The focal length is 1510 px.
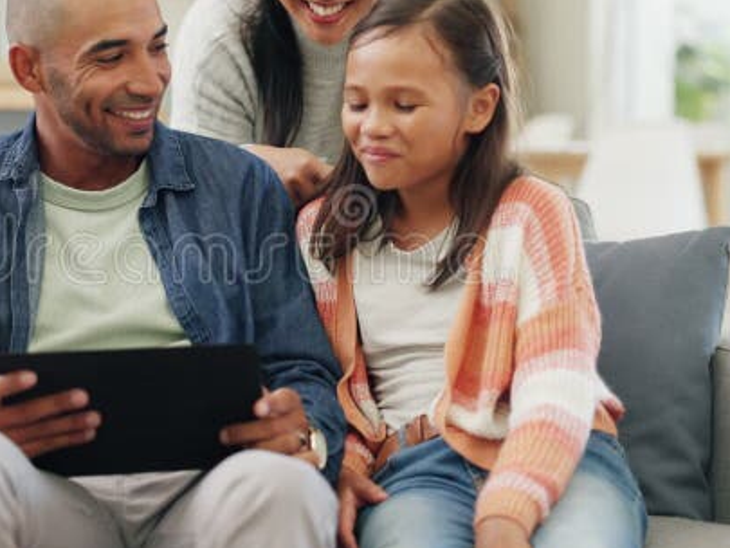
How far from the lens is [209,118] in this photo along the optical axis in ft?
7.75

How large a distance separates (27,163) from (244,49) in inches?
22.0

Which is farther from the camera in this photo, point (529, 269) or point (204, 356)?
point (529, 269)

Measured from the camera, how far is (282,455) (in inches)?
62.9

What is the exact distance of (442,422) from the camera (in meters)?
1.85

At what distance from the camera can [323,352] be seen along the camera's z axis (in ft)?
6.17

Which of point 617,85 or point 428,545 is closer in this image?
point 428,545

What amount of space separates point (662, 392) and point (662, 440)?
0.22ft

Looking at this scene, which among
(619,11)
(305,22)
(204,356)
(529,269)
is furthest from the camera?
(619,11)

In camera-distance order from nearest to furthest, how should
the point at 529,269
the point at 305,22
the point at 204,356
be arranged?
the point at 204,356 < the point at 529,269 < the point at 305,22

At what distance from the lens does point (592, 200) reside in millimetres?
4340

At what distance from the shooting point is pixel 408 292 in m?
1.95

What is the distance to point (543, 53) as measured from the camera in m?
7.32

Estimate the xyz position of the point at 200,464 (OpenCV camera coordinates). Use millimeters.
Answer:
(-182, 211, 1673)

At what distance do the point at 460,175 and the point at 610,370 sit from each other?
362 millimetres

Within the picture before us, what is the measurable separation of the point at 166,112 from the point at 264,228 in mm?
4046

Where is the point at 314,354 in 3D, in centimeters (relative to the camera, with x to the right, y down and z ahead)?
(-6, 10, 187)

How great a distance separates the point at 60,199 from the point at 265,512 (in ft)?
2.00

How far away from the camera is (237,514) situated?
4.96 feet

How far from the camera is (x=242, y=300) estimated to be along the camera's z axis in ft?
6.18

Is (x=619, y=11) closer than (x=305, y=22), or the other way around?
(x=305, y=22)

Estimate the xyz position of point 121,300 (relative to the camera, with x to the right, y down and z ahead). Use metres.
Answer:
(-0.30, 0.03, 1.86)

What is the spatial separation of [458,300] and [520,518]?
35 cm
